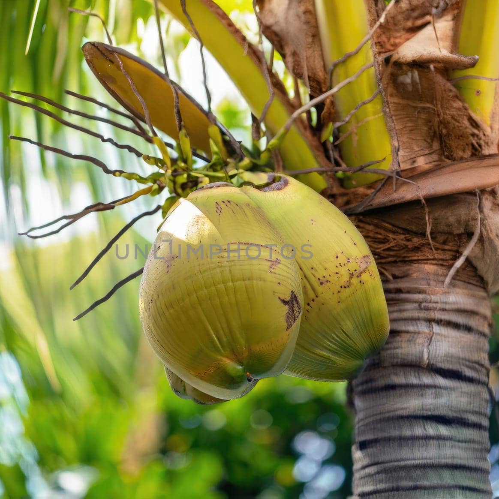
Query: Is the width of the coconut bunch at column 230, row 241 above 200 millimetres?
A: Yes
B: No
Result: A
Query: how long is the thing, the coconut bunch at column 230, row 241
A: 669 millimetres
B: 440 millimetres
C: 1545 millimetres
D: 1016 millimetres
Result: B
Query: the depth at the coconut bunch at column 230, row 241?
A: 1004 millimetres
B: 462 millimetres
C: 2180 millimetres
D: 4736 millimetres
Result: A
